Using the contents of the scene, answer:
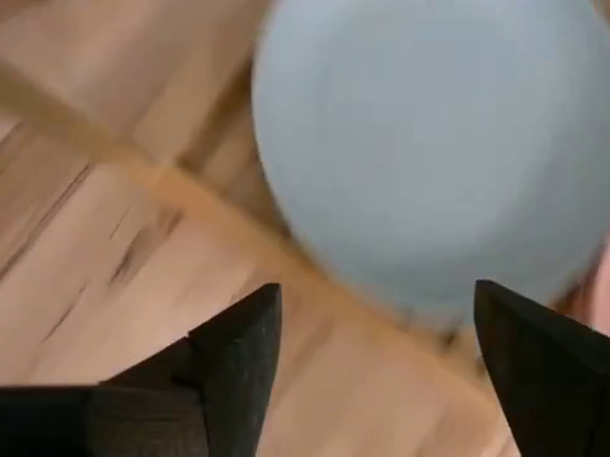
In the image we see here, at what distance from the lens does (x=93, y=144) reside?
0.206 metres

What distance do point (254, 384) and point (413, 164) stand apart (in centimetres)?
17.0

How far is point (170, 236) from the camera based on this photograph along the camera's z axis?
0.209 metres

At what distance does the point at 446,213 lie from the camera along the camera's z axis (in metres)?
0.224

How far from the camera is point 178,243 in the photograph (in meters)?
0.209

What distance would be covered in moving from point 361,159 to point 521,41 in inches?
4.56

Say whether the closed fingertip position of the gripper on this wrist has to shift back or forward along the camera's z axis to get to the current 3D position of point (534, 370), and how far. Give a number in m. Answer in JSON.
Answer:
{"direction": "back", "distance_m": 0.034}

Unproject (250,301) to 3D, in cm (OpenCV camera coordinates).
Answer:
(-1.2, 1.6, 9.3)

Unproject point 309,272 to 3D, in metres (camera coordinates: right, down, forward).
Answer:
(0.003, 0.023, 0.215)

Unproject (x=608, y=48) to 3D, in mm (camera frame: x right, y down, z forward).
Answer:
(163, -97, 206)

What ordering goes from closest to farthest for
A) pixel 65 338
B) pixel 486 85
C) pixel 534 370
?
pixel 534 370
pixel 65 338
pixel 486 85

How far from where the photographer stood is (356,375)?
216 millimetres

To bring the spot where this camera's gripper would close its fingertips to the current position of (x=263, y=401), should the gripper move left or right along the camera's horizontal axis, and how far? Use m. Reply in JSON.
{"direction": "left", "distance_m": 0.029}

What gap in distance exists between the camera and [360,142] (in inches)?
8.63

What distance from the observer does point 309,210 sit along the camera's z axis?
0.688ft

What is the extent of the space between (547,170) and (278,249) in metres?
0.154

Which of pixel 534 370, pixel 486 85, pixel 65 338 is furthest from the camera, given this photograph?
pixel 486 85

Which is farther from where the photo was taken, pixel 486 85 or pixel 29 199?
pixel 486 85

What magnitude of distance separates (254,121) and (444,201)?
0.110 metres

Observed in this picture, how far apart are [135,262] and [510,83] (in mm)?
223

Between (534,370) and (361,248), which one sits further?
(361,248)

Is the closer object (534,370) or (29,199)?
(534,370)

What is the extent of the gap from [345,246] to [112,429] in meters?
0.173

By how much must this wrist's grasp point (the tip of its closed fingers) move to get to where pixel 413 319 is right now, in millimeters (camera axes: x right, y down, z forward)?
(39, 31, 112)

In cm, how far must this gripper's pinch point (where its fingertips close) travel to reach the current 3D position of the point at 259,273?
11.3

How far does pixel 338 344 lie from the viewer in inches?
8.49

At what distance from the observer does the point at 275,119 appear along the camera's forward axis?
21.2 cm
